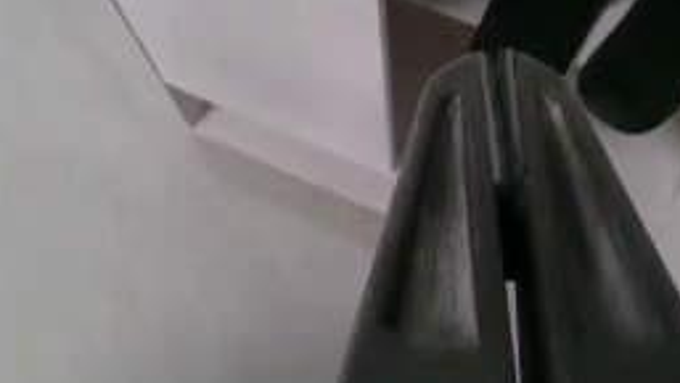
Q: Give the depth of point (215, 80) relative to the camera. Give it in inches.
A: Somewhere near 36.3 in.
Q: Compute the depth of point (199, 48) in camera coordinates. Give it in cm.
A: Approximately 85.1 cm.
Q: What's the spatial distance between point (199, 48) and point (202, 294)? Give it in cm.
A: They're about 35.3 cm apart.
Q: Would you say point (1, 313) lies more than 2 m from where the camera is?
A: No.
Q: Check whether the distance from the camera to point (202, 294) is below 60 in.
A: Yes.
